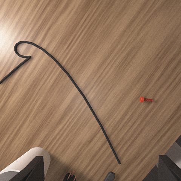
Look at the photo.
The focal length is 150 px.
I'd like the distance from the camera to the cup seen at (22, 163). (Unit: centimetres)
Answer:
I'd say 26.9 centimeters.
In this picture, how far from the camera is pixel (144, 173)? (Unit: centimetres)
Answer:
I'd estimate 33.3 centimeters.
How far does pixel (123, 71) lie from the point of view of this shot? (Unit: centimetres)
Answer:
Somewhere near 31.0 centimeters.
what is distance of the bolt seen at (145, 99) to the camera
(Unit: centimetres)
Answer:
Looks like 30.5 centimeters.
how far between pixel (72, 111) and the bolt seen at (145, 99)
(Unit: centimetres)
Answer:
Roughly 15.3 centimeters in a straight line.
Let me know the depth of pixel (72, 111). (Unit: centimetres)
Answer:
32.9 centimeters from the camera.
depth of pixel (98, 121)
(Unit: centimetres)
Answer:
32.2 centimeters, roughly.
